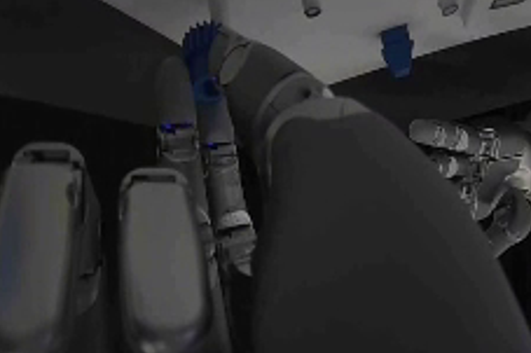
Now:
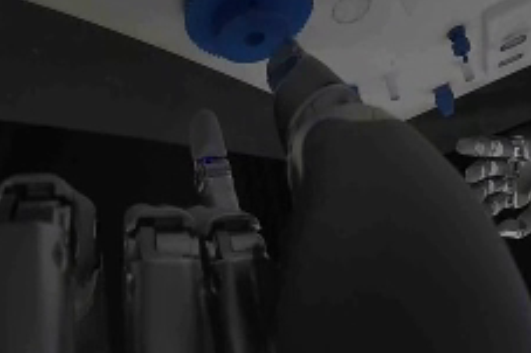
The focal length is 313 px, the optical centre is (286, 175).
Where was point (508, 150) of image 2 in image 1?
[474, 145]
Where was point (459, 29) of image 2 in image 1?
out of view
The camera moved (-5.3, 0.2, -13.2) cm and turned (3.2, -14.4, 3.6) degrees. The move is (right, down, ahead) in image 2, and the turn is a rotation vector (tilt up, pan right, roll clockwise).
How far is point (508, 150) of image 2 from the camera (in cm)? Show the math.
Match in image 1: (474, 145)
Lens distortion: too large to triangulate
Estimated depth ~ 33.7 cm
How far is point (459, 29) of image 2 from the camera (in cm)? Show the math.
Match in image 1: out of view, so can't triangulate
Estimated depth ~ 20.3 cm
